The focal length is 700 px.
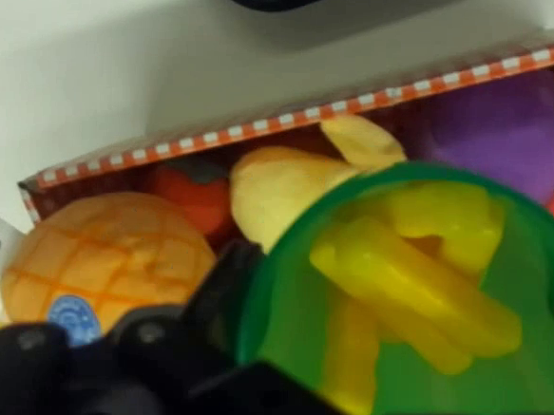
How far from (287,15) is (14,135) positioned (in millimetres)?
175

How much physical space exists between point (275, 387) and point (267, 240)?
0.669 feet

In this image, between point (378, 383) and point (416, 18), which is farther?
point (416, 18)

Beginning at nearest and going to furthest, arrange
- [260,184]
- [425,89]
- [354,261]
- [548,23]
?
[354,261] < [425,89] < [260,184] < [548,23]

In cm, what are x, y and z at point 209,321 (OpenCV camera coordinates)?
(-1.2, 1.9, 12.0)

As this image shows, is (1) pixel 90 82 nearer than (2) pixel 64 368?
No

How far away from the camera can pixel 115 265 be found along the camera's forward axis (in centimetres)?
25.9

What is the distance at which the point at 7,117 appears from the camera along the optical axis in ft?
1.305

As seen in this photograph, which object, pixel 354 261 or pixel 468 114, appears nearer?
pixel 354 261

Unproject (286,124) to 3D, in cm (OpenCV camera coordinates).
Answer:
(0.4, -3.2, 26.9)

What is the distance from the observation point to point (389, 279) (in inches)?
6.88

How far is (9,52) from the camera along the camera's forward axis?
1.244ft

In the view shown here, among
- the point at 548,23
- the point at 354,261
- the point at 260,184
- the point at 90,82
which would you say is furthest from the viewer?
the point at 90,82

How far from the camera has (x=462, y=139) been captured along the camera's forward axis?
30.0cm

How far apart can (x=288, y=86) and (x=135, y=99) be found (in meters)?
0.086

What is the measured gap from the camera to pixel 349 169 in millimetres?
294

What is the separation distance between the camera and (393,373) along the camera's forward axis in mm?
183

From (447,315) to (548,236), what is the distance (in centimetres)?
3.1

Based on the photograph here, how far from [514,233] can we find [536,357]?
2.9 cm

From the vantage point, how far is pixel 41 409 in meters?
0.097

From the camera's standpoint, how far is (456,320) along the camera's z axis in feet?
0.564

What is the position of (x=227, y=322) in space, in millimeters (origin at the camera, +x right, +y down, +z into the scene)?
(-9, 20, 124)

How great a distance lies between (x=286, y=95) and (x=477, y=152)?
11.4 cm
